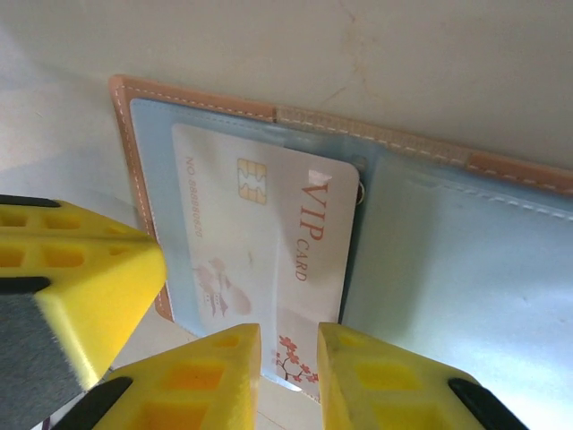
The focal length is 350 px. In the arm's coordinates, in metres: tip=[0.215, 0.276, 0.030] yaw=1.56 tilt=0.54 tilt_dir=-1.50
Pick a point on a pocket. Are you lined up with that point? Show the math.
Pocket: at (269, 224)
Spot straight below the gripper: (318, 303)
Error right in the picture ~ -0.016 m
Error up in the picture ~ 0.023 m
Picture right, in the arm's axes = (cos(yaw), sin(yaw)) = (cos(1.56), sin(1.56)) = (0.011, 1.000)
Picture up, in the arm's axes = (-sin(yaw), cos(yaw)) = (-1.000, 0.011)
Move = error right * picture right + error up * picture up = -0.016 * (0.011, 1.000) + 0.023 * (-1.000, 0.011) = (-0.023, -0.016) m
Goal = tip + move = (0.215, 0.276) + (-0.023, -0.016) = (0.192, 0.260) m
Distance to move = sqrt((-0.023)**2 + (-0.016)**2) = 0.028 m
Lined up (within 0.02 m)? 0.028 >= 0.02, so no
